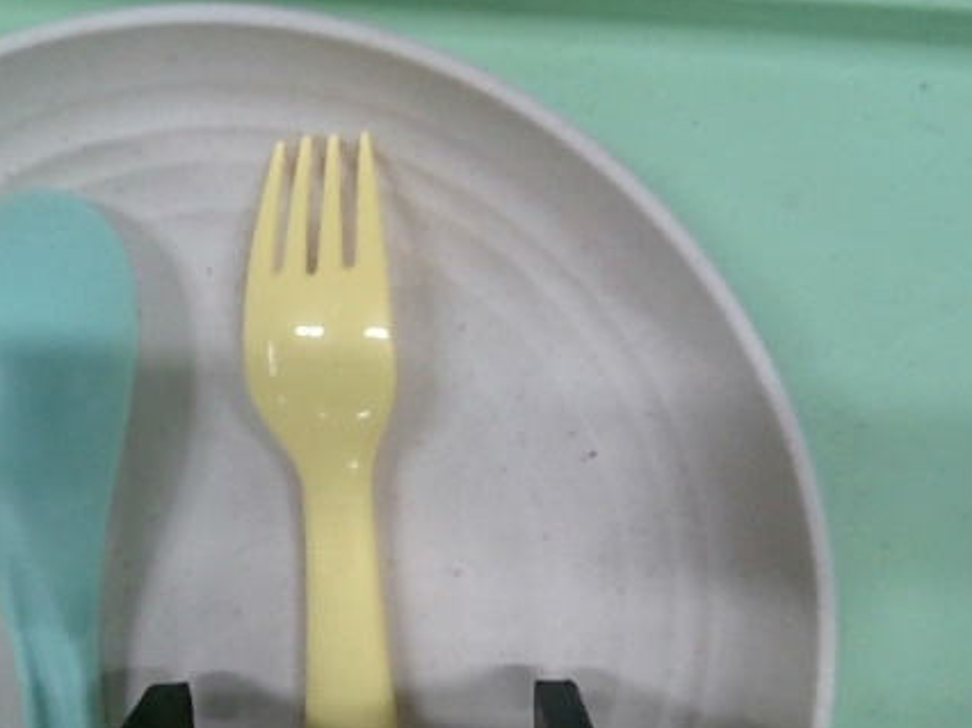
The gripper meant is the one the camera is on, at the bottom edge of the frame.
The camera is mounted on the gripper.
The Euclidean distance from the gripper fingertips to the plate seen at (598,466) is 6.4 cm.
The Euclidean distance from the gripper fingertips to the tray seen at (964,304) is 13.5 cm.
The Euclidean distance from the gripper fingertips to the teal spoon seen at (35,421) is 7.9 cm.
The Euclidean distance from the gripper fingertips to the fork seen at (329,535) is 3.7 cm.
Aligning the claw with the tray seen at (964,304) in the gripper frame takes 11.1 cm to the right and 7.7 cm up.
